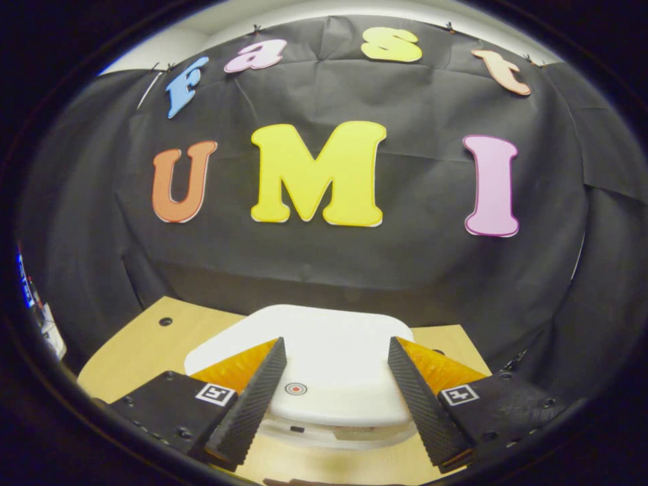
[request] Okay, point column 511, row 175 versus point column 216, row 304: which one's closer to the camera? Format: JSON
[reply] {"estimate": "point column 511, row 175"}
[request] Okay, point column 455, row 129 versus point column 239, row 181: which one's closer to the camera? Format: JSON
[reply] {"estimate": "point column 455, row 129"}
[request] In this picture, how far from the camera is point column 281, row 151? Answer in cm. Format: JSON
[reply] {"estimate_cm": 51.6}
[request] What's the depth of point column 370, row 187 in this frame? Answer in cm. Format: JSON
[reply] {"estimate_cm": 50.3}
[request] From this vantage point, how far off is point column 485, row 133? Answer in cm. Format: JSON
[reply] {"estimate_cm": 37.0}
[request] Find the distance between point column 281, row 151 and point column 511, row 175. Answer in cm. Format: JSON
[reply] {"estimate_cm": 62.0}
